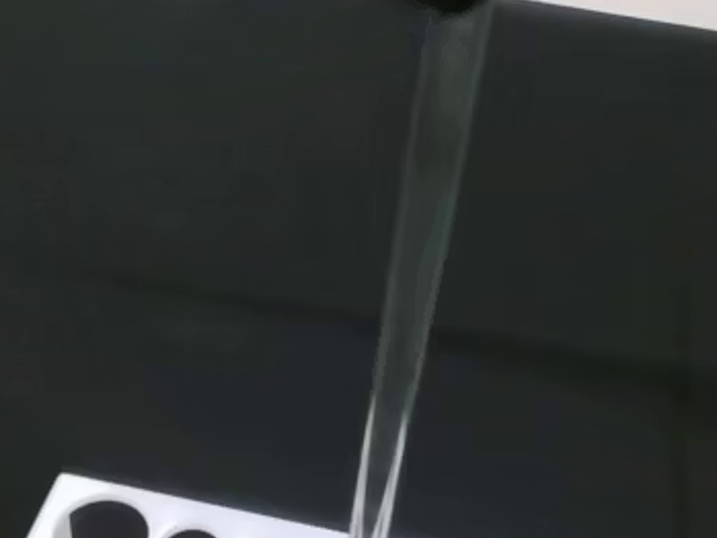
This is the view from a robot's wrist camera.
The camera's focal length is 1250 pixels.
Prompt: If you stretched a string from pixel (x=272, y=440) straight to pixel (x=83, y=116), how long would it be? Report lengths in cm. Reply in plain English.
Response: It comes to 26.8 cm.

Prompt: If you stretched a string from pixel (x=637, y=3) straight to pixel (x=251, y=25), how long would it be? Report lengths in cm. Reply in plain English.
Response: It comes to 182.9 cm.

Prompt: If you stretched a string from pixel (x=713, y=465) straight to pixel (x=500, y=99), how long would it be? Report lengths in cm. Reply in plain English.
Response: It comes to 30.0 cm.

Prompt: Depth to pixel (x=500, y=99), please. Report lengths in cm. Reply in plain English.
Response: Roughly 80.0 cm.

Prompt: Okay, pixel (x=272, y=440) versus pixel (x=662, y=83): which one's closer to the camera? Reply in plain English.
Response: Looks like pixel (x=272, y=440).

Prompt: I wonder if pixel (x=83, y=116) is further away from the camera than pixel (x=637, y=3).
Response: Nope

